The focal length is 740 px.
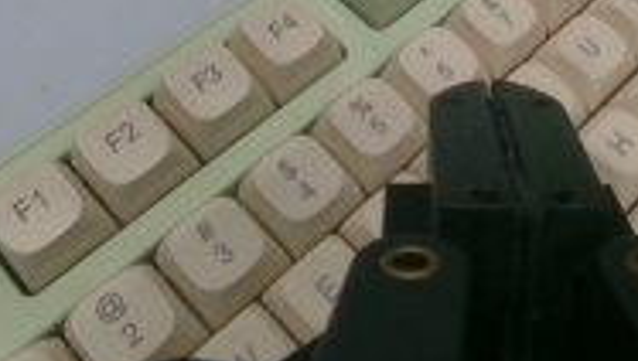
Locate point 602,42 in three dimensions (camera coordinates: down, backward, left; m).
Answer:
(-0.030, -0.153, -0.062)

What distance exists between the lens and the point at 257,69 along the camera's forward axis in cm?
15.1

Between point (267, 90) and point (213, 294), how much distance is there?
0.044 meters

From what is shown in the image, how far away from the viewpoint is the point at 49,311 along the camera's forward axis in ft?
0.454

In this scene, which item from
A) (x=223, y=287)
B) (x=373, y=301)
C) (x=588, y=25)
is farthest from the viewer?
(x=588, y=25)

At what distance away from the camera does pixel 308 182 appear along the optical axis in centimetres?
14.0

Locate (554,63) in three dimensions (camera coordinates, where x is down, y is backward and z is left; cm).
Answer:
(-2.5, -15.3, -5.1)

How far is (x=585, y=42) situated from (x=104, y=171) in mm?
101

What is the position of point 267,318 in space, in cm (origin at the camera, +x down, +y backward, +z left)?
(2.4, -13.3, 0.8)

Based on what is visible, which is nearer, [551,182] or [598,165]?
[551,182]

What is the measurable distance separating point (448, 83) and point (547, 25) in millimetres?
31

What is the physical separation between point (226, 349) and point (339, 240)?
0.027 metres

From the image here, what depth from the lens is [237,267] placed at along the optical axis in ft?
0.439

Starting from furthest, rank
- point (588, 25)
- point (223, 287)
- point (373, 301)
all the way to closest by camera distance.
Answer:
point (588, 25)
point (223, 287)
point (373, 301)

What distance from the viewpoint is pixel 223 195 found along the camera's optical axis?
0.147m

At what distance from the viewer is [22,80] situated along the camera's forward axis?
0.649 ft

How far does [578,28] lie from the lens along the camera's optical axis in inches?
6.10

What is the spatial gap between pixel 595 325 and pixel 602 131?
86mm

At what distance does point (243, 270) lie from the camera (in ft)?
0.438

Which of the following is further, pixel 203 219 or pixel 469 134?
pixel 203 219

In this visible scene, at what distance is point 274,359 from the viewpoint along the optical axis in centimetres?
12.9

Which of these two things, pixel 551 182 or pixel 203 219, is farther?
pixel 203 219
